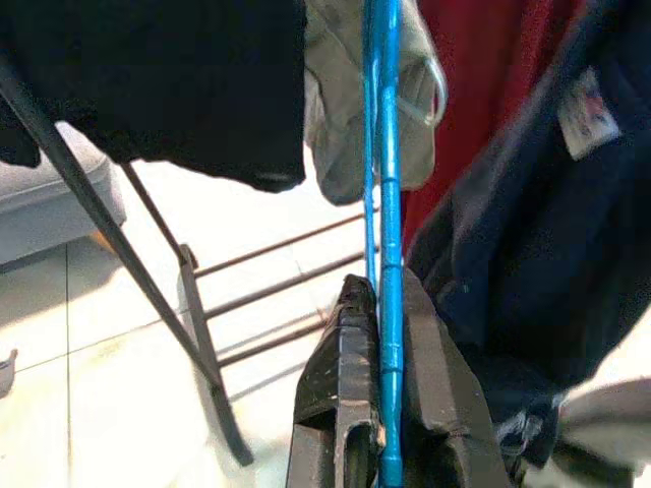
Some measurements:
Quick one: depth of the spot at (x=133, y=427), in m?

Roughly 0.750 metres.

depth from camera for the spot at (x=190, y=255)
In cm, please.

Its depth is about 83.8 centimetres.

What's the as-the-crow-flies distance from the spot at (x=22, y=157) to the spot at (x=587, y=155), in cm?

I get 39.4 centimetres.

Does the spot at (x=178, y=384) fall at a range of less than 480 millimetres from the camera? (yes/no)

no

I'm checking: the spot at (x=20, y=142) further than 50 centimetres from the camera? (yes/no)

no

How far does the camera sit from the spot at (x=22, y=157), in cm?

It's roughly 32.9 centimetres from the lens.

